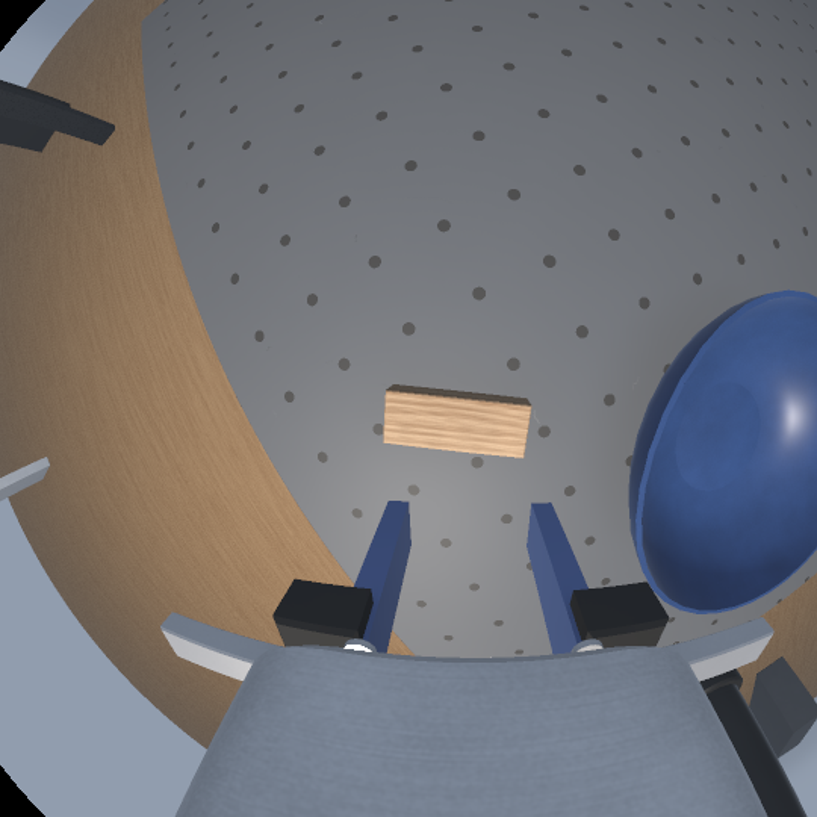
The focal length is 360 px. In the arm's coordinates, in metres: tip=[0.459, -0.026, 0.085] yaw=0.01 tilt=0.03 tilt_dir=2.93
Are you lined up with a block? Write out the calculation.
Block: at (456, 421)
Spot straight below the gripper: (472, 439)
Gap right in the picture ≈ -0.009 m
Gap up in the picture ≈ 0.010 m
Picture right, in the arm's axes = (cos(yaw), sin(yaw)) = (cos(0.01), sin(0.01)) = (1.000, 0.010)
Picture up, in the arm's axes = (-sin(yaw), cos(yaw)) = (-0.010, 1.000)
Move = gap right · picture right + gap up · picture up = -0.009 · (1.000, 0.010) + 0.010 · (-0.010, 1.000) = (-0.009, 0.010) m
Goal = tip + move = (0.459, -0.026) + (-0.009, 0.010) = (0.450, -0.016) m
Length of the move = √((-0.009)² + 0.010²) = 0.013 m
Lined up (within 0.02 m)? 0.013 < 0.02, so yes
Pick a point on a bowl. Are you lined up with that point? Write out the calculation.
Bowl: at (748, 451)
Spot straight below the gripper: (472, 439)
Gap right in the picture ≈ 0.198 m
Gap up in the picture ≈ -0.014 m
Picture right, in the arm's axes = (cos(yaw), sin(yaw)) = (cos(0.01), sin(0.01)) = (1.000, 0.010)
Picture up, in the arm's axes = (-sin(yaw), cos(yaw)) = (-0.010, 1.000)
Move = gap right · picture right + gap up · picture up = 0.198 · (1.000, 0.010) + (-0.014) · (-0.010, 1.000) = (0.198, -0.012) m
Goal = tip + move = (0.459, -0.026) + (0.198, -0.012) = (0.657, -0.038) m
Length of the move = √(0.198² + (-0.012)²) = 0.198 m
Lined up (within 0.02 m)? 0.198 ≥ 0.02, so no
